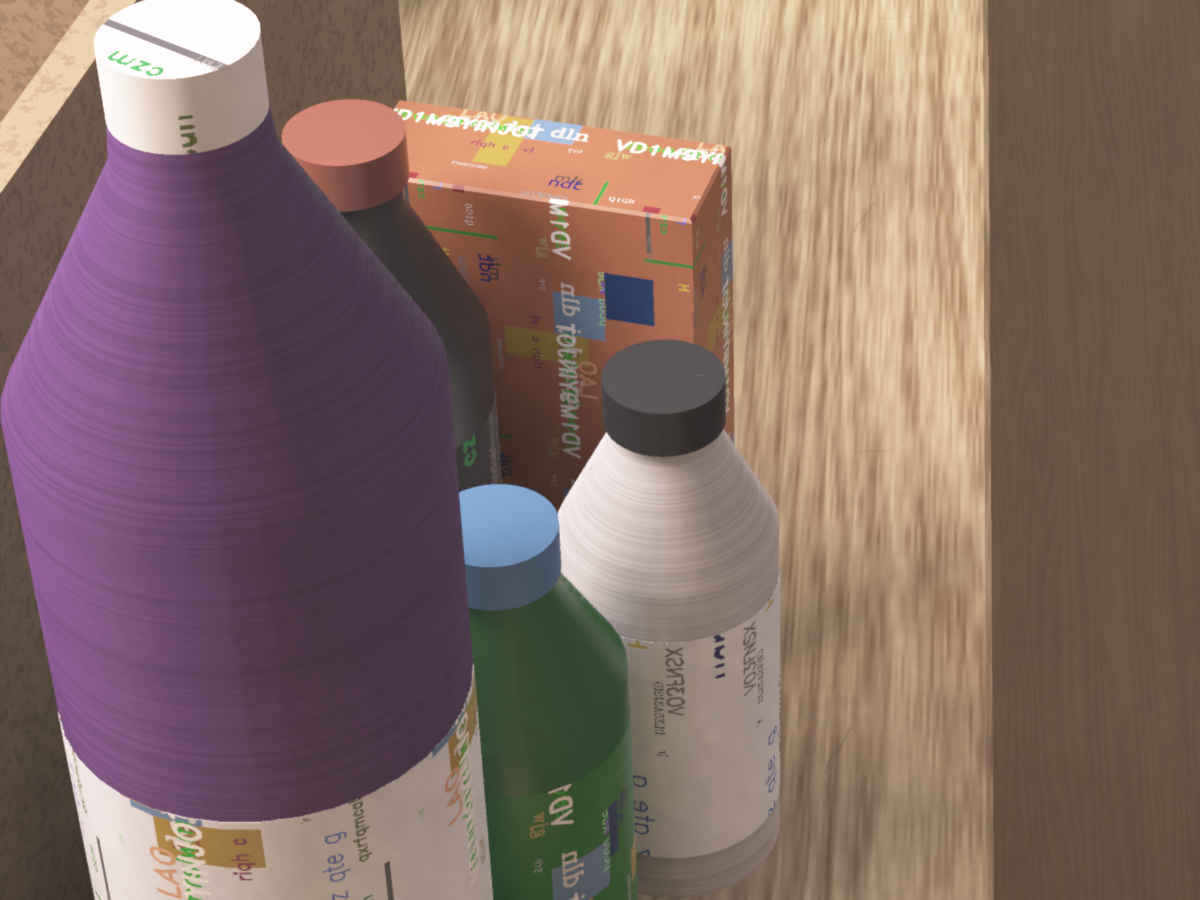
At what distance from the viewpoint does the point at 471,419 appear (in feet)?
2.534

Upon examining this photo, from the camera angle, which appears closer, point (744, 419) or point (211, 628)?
point (211, 628)

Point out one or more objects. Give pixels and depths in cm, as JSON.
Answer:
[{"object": "bottle", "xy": [243, 510], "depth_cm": 56.9}]

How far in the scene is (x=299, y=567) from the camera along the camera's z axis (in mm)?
579

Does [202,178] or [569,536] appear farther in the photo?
[569,536]

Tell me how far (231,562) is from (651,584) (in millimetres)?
189

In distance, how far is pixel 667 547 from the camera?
2.436 ft

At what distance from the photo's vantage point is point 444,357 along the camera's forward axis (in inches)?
23.83

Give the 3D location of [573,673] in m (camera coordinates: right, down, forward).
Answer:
(-0.006, 0.052, 0.714)

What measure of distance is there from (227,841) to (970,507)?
37.0cm

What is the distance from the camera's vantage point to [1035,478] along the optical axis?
210.7cm

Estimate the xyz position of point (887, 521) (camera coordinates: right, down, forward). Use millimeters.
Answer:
(87, 22, 929)

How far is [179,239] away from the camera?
55.9 centimetres

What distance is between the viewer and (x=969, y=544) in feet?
3.016

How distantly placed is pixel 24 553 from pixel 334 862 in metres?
0.137

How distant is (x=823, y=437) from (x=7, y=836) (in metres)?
0.328

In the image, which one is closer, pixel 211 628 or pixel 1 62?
pixel 211 628

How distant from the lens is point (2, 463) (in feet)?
2.303
